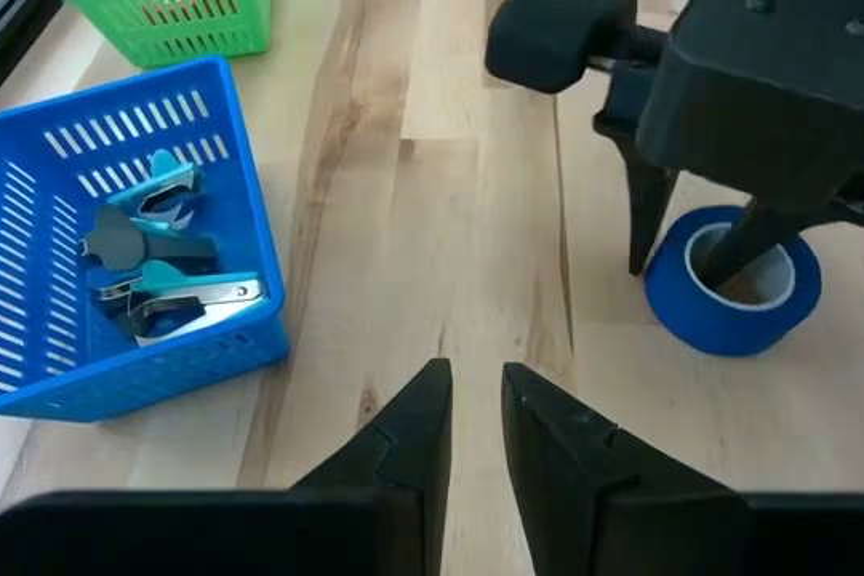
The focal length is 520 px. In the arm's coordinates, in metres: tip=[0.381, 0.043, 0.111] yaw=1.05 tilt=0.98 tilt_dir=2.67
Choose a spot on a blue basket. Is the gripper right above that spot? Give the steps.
Blue basket: pixel (42, 360)
Spot straight below the gripper: (476, 506)
Gap right in the picture ≈ -0.172 m
Gap up in the picture ≈ 0.050 m
Picture right, in the arm's axes = (cos(yaw), sin(yaw)) = (cos(1.05), sin(1.05)) = (0.498, 0.867)
Picture up, in the arm's axes = (-sin(yaw), cos(yaw)) = (-0.867, 0.498)
Move = gap right * picture right + gap up * picture up = -0.172 * (0.498, 0.867) + 0.050 * (-0.867, 0.498) = (-0.129, -0.124) m
Target = tip + move = (0.381, 0.043) + (-0.129, -0.124) = (0.252, -0.081) m
Length of the move = sqrt((-0.129)^2 + (-0.124)^2) = 0.179 m
Lined up (within 0.02 m)? 0.179 >= 0.02, so no
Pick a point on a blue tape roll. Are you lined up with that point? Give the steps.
Blue tape roll: pixel (728, 328)
Spot straight below the gripper: (476, 506)
Gap right in the picture ≈ 0.099 m
Gap up in the picture ≈ 0.057 m
Picture right, in the arm's axes = (cos(yaw), sin(yaw)) = (cos(1.05), sin(1.05)) = (0.498, 0.867)
Picture up, in the arm's axes = (-sin(yaw), cos(yaw)) = (-0.867, 0.498)
Move = gap right * picture right + gap up * picture up = 0.099 * (0.498, 0.867) + 0.057 * (-0.867, 0.498) = (0.000, 0.114) m
Target = tip + move = (0.381, 0.043) + (0.000, 0.114) = (0.381, 0.157) m
Length of the move = sqrt(0.000^2 + 0.114^2) = 0.114 m
Lined up (within 0.02 m)? 0.114 >= 0.02, so no
